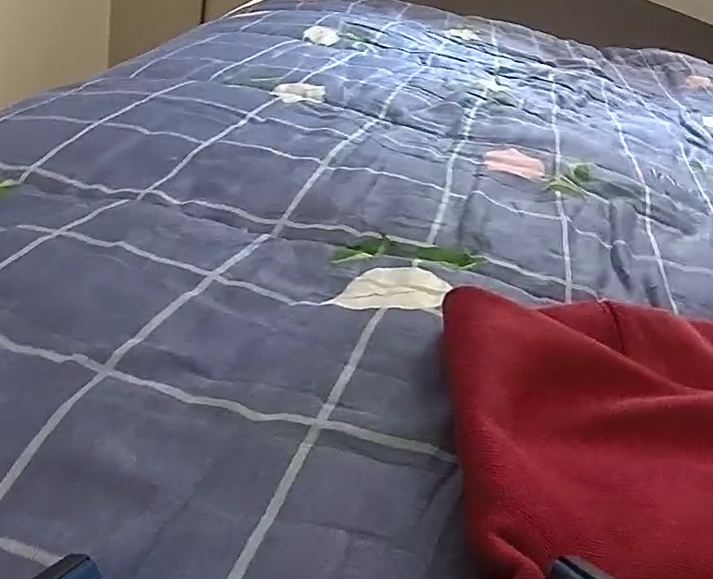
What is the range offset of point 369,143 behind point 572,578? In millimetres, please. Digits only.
301
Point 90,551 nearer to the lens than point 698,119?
yes
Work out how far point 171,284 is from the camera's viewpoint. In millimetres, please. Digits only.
251
